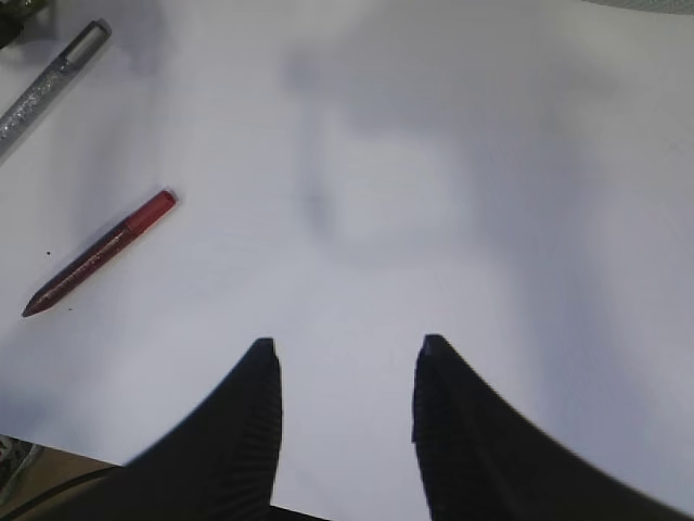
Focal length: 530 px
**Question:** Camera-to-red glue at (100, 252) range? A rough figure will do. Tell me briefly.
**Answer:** Around 350 mm.

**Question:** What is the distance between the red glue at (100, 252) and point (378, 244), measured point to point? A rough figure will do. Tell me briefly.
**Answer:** Best guess: 182 mm.

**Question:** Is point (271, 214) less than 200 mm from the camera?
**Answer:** nope

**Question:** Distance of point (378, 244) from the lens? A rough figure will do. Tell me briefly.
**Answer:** Roughly 339 mm.

